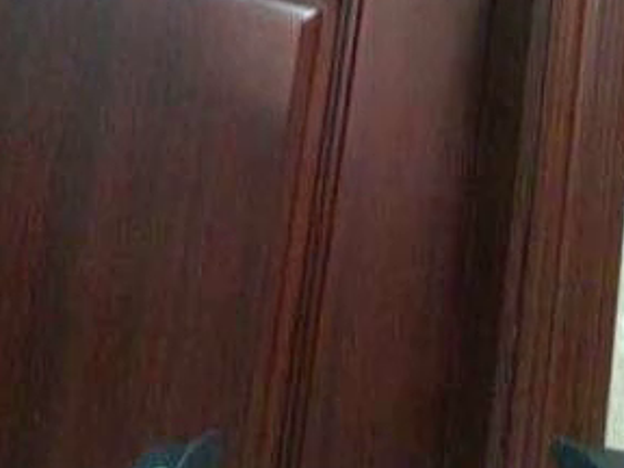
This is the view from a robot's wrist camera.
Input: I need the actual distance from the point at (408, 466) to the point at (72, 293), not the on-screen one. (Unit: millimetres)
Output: 286 millimetres
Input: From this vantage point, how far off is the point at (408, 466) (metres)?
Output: 0.575 metres
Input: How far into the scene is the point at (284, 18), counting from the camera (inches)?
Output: 23.3 inches
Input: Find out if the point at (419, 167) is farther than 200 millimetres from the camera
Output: Yes
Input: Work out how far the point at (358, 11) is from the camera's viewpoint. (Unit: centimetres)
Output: 59.7 centimetres
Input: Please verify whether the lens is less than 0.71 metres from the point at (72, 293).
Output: Yes
